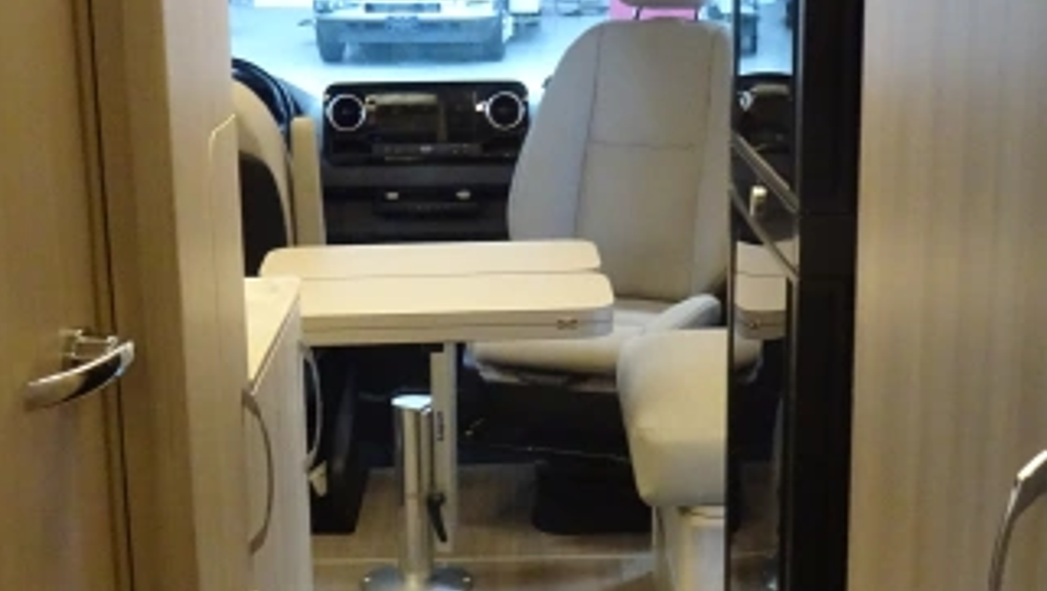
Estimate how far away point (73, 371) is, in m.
1.45
